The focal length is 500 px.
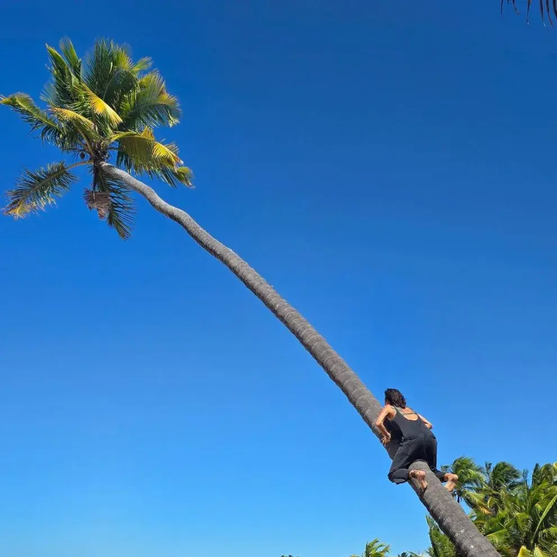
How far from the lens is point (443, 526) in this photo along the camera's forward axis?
419cm

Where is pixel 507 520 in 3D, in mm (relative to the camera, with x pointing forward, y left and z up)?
(22500, -10293, -10874)

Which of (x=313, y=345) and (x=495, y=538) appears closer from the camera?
(x=313, y=345)

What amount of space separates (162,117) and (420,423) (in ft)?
40.8

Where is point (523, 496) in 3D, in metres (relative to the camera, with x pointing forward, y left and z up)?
(25.41, -12.42, -11.05)

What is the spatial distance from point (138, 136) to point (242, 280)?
6.06m

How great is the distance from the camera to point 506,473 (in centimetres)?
3894

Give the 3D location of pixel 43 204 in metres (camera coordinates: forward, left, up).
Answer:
(14.33, 6.73, 2.12)

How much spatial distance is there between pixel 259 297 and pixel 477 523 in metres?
20.7

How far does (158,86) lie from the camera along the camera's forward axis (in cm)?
1412

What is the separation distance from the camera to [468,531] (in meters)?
3.98

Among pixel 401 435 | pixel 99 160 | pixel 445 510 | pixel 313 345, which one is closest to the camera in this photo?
pixel 445 510

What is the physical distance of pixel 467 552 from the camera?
3.87 metres

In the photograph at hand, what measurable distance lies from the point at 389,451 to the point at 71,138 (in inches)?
480

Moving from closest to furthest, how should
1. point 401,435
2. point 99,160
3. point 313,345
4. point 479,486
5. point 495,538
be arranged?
1. point 401,435
2. point 313,345
3. point 99,160
4. point 495,538
5. point 479,486

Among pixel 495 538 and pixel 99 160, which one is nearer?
pixel 99 160

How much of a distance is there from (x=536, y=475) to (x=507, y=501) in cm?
600

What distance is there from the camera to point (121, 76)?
45.4 ft

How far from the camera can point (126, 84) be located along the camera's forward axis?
14.1m

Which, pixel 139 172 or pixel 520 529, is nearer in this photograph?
pixel 139 172

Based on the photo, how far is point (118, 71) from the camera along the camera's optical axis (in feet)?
45.1

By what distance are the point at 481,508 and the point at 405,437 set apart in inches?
1193

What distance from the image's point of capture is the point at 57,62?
13477 mm
